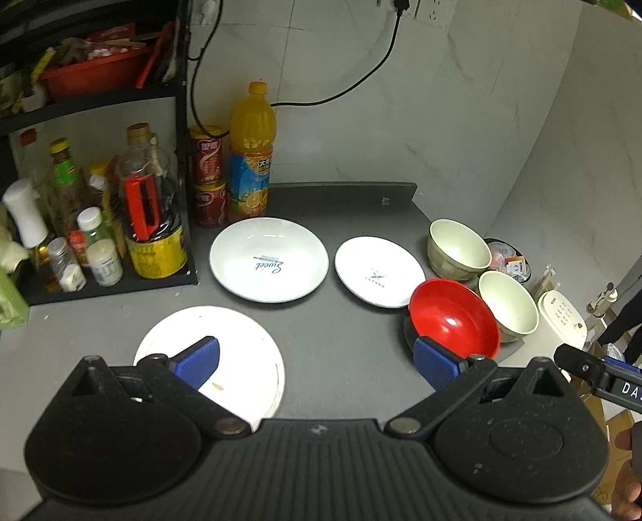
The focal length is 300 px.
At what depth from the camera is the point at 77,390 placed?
6.3 centimetres

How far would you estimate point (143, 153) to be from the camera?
313 mm

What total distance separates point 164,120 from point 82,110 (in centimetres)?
20.4

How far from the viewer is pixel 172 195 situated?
370 mm

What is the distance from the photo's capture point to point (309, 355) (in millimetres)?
410

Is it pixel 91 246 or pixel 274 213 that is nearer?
pixel 91 246

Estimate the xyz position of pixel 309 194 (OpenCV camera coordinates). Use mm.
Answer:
(-17, -164, 653)

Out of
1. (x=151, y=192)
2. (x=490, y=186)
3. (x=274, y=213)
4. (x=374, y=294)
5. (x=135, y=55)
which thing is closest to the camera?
(x=135, y=55)

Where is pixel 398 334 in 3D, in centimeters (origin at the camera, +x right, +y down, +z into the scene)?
(13.0, 10.8, 46.2)

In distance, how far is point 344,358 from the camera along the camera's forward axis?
1.366 feet

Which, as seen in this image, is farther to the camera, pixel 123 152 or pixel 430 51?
pixel 430 51

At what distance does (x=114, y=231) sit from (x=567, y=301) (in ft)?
3.498

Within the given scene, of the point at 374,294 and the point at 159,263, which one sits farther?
the point at 374,294

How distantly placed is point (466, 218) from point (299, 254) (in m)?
0.739

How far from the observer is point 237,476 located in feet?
0.143

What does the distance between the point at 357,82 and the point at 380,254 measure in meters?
0.345

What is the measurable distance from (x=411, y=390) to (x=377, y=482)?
15.74 inches

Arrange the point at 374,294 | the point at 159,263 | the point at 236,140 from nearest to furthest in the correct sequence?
the point at 159,263, the point at 236,140, the point at 374,294

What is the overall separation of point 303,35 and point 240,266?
42.0cm

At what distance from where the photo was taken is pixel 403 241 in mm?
639

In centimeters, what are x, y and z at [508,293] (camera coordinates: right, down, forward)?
(38.1, 5.1, 50.9)

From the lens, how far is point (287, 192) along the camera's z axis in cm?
62.9

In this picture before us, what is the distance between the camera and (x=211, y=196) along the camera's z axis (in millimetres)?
505
